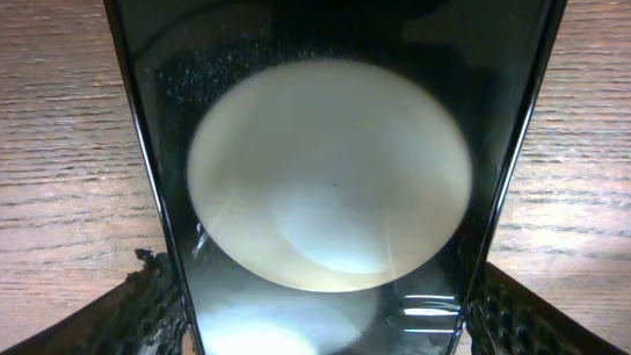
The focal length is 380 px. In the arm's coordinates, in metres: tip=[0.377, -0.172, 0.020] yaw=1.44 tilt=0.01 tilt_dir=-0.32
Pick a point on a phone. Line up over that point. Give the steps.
Phone: at (334, 59)
Going straight down, the gripper lands at: (329, 280)
Offset right in the image ~ 0.000 m
Offset up in the image ~ 0.058 m
Image right, in the arm's axes = (cos(yaw), sin(yaw)) = (cos(1.44), sin(1.44)) = (0.130, 0.991)
Image up, in the arm's axes = (-sin(yaw), cos(yaw)) = (-0.991, 0.130)
Move = offset right * image right + offset up * image up = 0.000 * (0.130, 0.991) + 0.058 * (-0.991, 0.130) = (-0.057, 0.008) m
New position = tip + move = (0.377, -0.172) + (-0.057, 0.008) = (0.320, -0.164) m
Length of the move = sqrt((-0.057)**2 + 0.008**2) = 0.058 m
Lined up to begin with (within 0.02 m)? 0.058 >= 0.02, so no
